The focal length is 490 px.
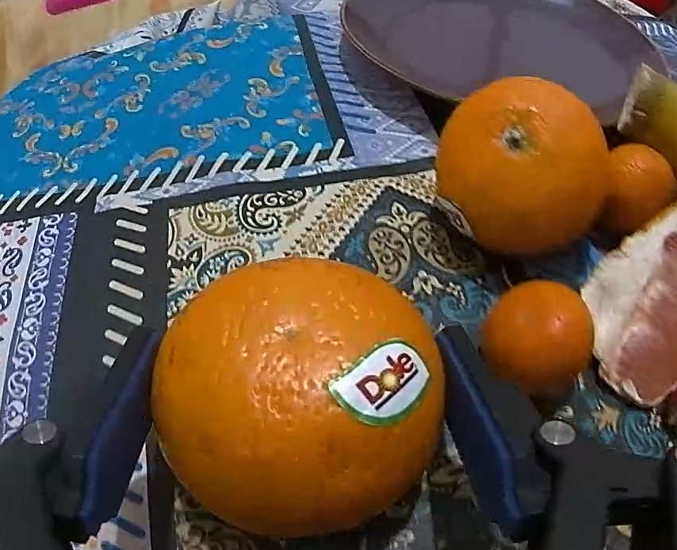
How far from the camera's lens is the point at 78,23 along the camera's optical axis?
1.291ft

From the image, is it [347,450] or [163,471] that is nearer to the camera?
[347,450]

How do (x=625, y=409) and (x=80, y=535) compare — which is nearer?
(x=80, y=535)

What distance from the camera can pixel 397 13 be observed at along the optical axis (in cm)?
26.2

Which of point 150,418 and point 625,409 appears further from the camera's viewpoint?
point 625,409

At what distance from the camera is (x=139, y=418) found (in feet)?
0.299

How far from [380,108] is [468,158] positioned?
0.276 ft

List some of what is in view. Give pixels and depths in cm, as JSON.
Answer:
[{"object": "patterned bedspread", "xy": [141, 112], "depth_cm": 22.0}, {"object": "purple plate", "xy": [490, 41], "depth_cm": 25.3}]

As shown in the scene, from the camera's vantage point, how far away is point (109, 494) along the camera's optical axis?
0.233 feet

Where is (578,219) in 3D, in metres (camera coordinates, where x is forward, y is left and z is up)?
(0.145, -0.079, 0.016)

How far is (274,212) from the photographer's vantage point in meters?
0.183

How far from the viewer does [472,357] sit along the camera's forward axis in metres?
0.100

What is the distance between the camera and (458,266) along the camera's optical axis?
6.64 inches

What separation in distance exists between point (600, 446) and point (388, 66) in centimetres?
18.2

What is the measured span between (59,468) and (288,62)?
0.765 ft

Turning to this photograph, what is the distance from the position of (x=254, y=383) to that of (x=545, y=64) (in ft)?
0.805

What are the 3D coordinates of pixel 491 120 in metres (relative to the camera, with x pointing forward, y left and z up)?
(0.146, -0.050, 0.048)

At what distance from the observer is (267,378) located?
0.086m
